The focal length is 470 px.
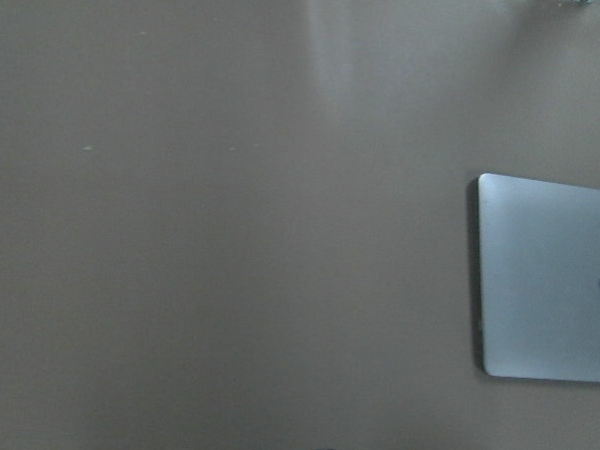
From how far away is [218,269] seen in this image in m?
0.432

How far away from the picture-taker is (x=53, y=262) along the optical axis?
0.397 m

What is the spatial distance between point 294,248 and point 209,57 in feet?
0.682

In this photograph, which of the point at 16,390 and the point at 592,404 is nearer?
the point at 16,390

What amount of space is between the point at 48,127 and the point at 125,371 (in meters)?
0.225

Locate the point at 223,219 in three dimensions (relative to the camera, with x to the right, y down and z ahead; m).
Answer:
(-0.071, -0.005, 0.438)

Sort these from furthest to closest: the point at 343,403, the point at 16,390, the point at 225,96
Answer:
1. the point at 225,96
2. the point at 343,403
3. the point at 16,390

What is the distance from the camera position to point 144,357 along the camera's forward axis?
405 mm

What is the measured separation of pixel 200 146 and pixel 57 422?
10.42 inches

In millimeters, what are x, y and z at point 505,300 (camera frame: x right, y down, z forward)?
(206, 76, 468)

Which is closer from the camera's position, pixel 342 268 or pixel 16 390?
pixel 16 390

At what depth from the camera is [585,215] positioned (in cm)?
51.0

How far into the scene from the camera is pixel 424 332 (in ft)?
1.498

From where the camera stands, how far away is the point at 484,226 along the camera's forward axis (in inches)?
18.83

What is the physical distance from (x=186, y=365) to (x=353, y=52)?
0.361 meters

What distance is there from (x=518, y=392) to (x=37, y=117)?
1.724 ft

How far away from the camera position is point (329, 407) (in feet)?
1.400

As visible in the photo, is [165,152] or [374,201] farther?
[374,201]

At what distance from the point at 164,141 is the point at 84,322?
0.578 ft

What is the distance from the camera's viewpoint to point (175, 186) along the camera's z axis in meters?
0.433

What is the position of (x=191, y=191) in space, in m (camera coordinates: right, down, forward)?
(-0.101, -0.031, 0.435)

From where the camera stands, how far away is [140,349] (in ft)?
1.329

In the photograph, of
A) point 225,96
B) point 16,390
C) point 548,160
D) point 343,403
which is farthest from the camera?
point 548,160
